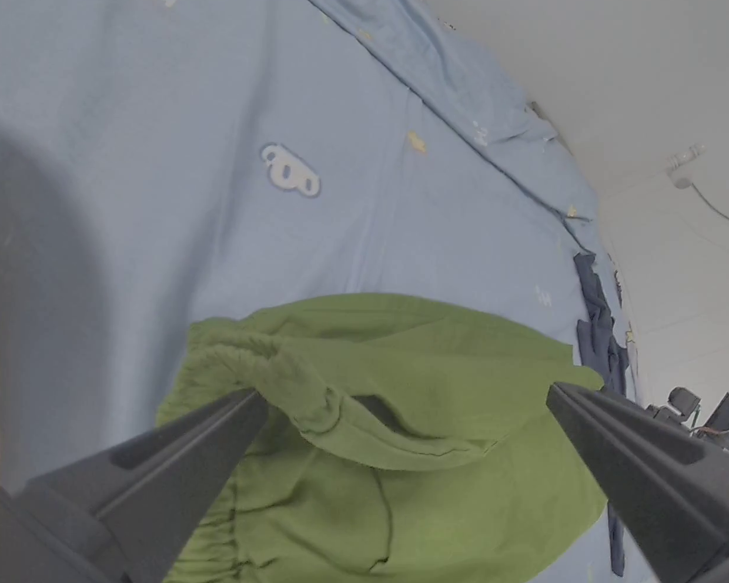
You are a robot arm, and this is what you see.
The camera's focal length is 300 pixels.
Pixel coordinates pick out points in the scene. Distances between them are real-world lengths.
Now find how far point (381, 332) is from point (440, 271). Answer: approximately 10.8cm
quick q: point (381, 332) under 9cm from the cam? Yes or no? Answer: no
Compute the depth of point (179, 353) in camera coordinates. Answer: approximately 13.9cm
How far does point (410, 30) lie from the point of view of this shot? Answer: approximately 35.7cm
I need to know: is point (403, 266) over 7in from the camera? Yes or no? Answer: yes
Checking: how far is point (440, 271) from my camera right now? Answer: approximately 28.6cm
